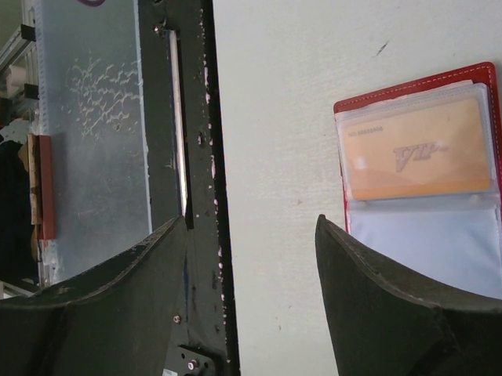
Q1. From the fingertips, how far forward (along the gripper axis) is the wallet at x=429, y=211, in cm?
A1. Counting only the direction the gripper points, the wallet is ahead of the jaw tips by 4 cm.

Q2. Which direction and how far sideways to align the fingertips with the wallet, in cm?
A2. The lateral shift required before the jaws line up with the wallet is 12 cm right.

Q3. left or right for the gold card
A3. Compared with the jaws, the gold card is off to the right.

Q4. Advance the TCP 4 cm along its approach direction: would it remain short of the gold card?
A4. yes

